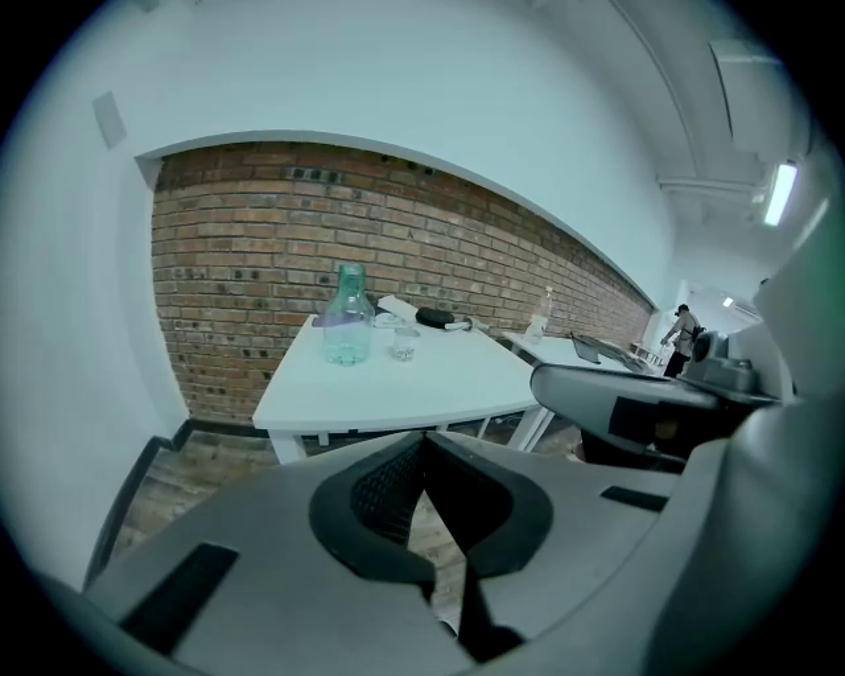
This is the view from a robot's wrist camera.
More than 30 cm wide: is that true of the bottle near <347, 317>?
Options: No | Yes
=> No
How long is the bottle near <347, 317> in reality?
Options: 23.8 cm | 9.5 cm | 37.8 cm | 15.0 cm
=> 23.8 cm
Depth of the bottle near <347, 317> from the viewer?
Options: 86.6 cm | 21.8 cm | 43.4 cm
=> 43.4 cm
